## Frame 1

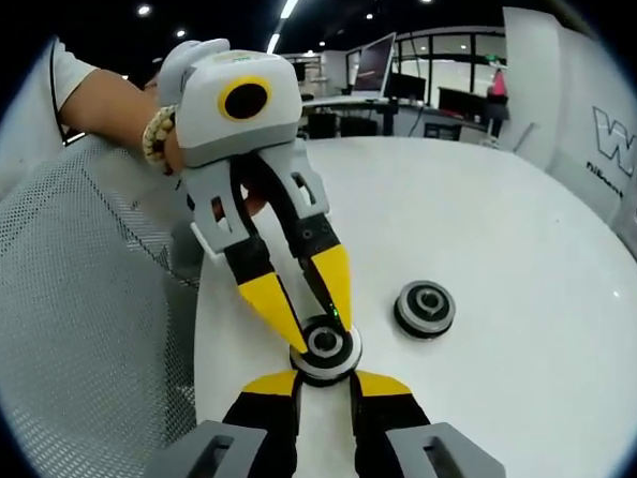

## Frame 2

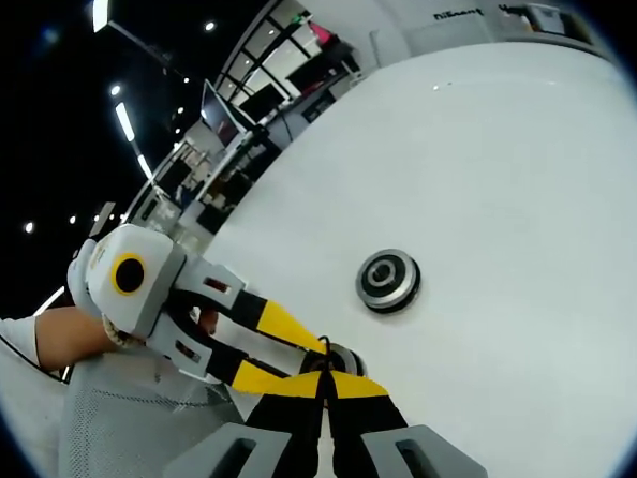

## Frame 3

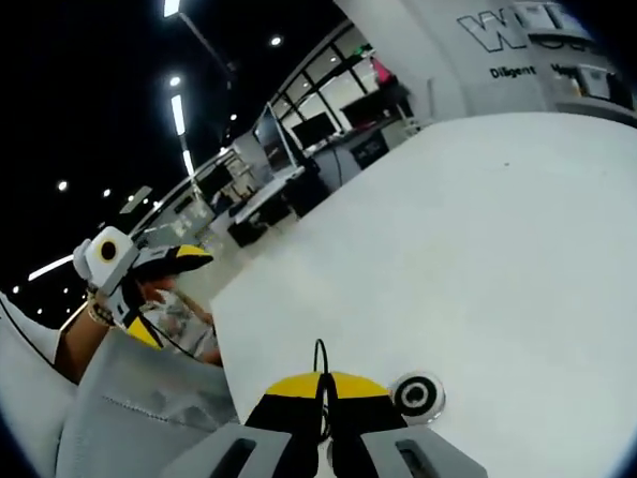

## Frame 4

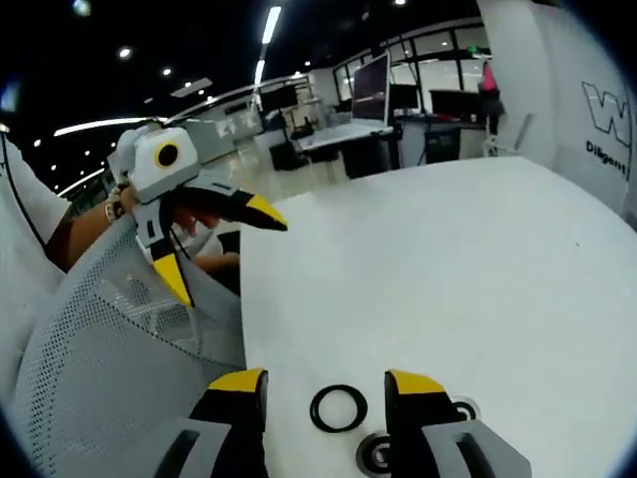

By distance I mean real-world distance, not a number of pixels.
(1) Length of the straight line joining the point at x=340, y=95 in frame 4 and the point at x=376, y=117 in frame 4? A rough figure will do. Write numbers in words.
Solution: four hundred ninety-four centimetres
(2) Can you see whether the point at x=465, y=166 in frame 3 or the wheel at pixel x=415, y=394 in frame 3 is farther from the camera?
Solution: the point at x=465, y=166 in frame 3
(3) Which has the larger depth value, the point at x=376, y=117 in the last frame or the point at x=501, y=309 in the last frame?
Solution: the point at x=376, y=117 in the last frame
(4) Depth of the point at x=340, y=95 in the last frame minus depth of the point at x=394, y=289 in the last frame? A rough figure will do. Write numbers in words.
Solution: four hundred twenty-six centimetres
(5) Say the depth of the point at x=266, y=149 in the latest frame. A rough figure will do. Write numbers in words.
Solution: three hundred fifty-one centimetres
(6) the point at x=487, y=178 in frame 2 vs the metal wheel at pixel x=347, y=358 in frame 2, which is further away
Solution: the point at x=487, y=178 in frame 2
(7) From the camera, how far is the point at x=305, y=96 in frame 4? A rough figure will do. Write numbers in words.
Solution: four hundred forty-nine centimetres
